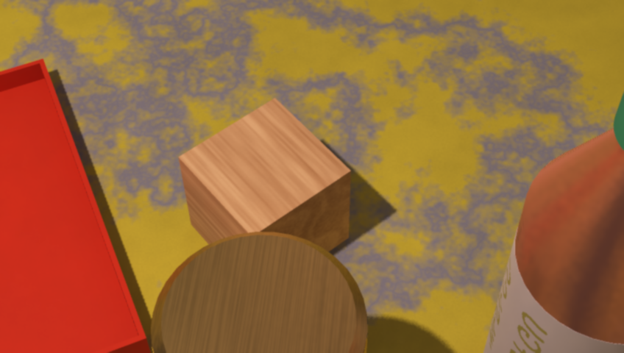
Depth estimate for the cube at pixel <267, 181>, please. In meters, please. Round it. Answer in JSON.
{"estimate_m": 0.45}
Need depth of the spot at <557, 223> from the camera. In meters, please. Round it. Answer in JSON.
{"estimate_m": 0.32}
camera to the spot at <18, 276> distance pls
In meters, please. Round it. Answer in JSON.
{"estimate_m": 0.49}
